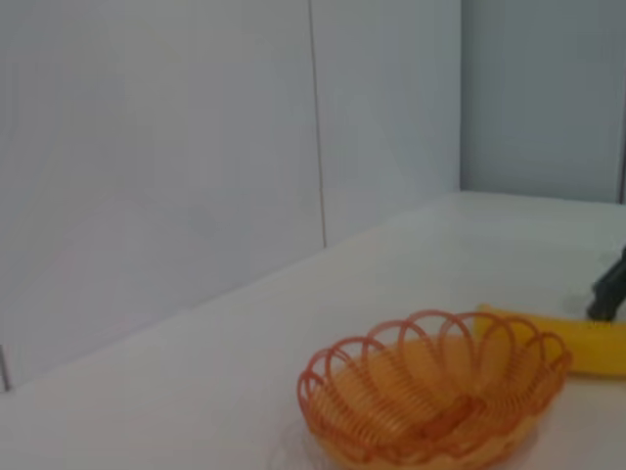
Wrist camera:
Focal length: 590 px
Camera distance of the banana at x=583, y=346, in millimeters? 418
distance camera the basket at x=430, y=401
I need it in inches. 15.3
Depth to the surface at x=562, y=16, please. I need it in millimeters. 843
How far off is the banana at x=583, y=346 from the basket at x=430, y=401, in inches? 4.7
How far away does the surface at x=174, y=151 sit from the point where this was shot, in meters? 0.530
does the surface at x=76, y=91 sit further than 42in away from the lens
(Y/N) N
